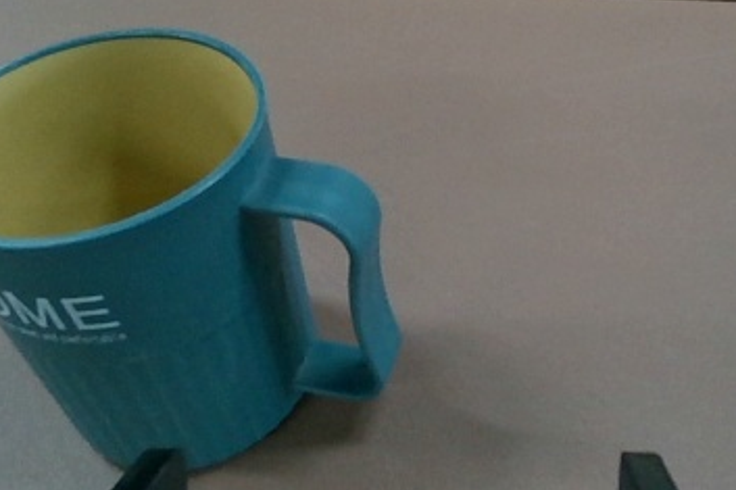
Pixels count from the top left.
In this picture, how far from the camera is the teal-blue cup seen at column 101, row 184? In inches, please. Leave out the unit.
9.4
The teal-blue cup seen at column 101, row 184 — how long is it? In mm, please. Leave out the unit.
119
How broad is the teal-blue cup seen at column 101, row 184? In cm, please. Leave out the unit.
7.7
